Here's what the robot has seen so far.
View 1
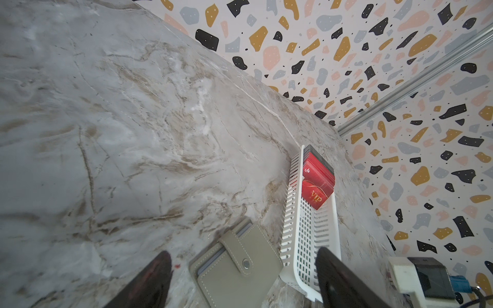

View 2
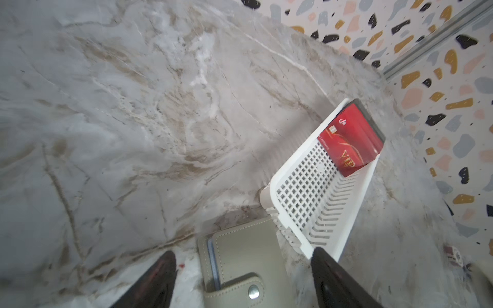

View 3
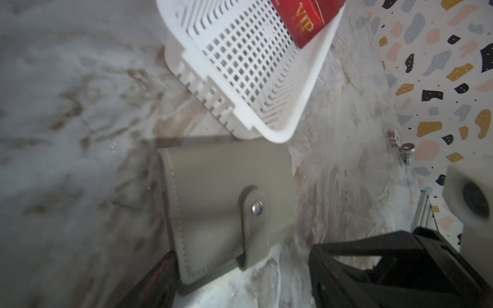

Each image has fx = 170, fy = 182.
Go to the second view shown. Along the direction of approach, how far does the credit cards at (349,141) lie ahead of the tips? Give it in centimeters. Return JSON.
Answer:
{"estimate_cm": 19.7}
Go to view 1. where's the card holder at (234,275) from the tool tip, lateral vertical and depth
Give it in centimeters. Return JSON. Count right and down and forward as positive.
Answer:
{"right_cm": -1.1, "down_cm": 11.4, "forward_cm": 6.1}
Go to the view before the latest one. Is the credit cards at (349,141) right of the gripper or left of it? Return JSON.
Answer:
{"estimate": "right"}
